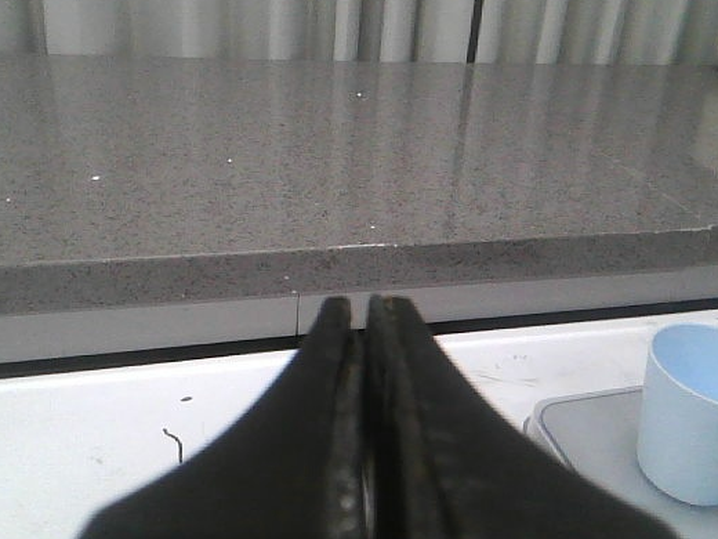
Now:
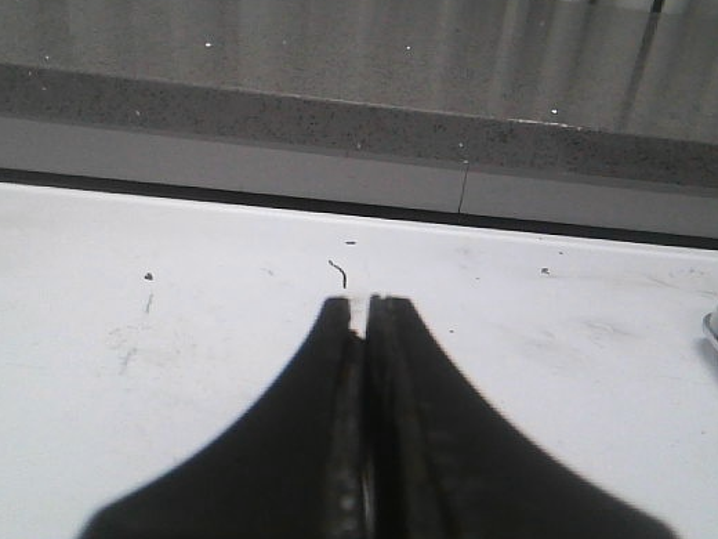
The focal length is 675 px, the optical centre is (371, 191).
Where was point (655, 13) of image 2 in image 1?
[470, 64]
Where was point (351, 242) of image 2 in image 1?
[187, 398]
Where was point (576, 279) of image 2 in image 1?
hidden
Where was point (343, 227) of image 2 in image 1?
[178, 380]
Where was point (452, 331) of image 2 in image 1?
hidden
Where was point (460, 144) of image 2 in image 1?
[286, 277]
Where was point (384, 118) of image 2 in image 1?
[204, 265]
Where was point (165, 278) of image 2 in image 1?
out of view
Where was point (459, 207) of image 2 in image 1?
[296, 330]
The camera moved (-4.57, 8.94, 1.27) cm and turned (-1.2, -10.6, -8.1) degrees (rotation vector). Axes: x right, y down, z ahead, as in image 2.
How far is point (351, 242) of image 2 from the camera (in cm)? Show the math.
In image 1: (187, 398)
Lens distortion: small
Without the rotation = (187, 398) rotated by (1.2, 10.6, 8.1) degrees = (291, 357)
Parallax in y = 357 - 242 = 115 px
Pixels from centre = 357 - 191 = 166 px
Depth = (focal length · move down - pixels from centre · move ahead) / parallax = (675 · 8.94 - 166 · 1.27) / 115 = (6034.5 - 210.82) / 115 = 5823.68 / 115 = 50.6 cm
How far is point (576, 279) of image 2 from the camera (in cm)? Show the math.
In image 1: hidden, so can't triangulate
Estimated depth ≈ 50.3 cm
